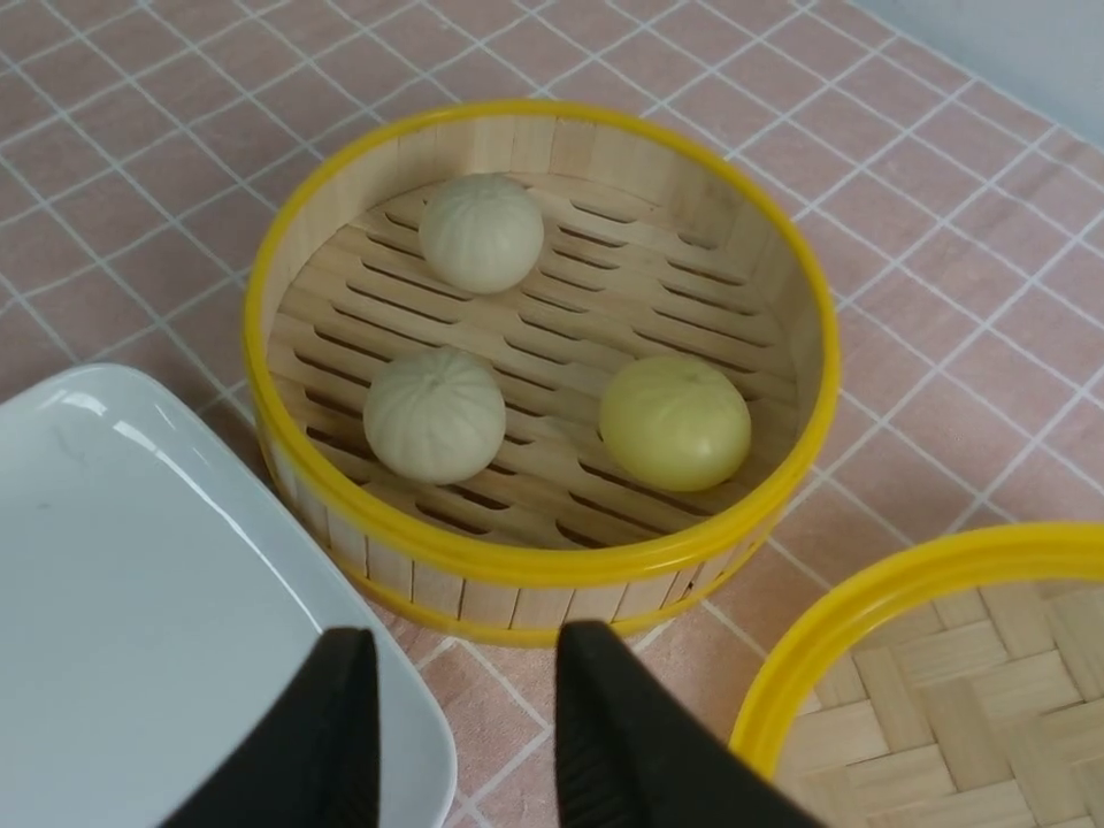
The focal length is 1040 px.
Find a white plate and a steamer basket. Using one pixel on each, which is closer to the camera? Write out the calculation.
White plate: at (1, 651), depth ≈ 38.2 cm
Steamer basket: at (518, 550), depth ≈ 34.2 cm
Depths: 34.2 < 38.2
Answer: steamer basket
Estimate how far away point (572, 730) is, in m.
0.11
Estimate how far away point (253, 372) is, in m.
0.38
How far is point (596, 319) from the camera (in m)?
0.44
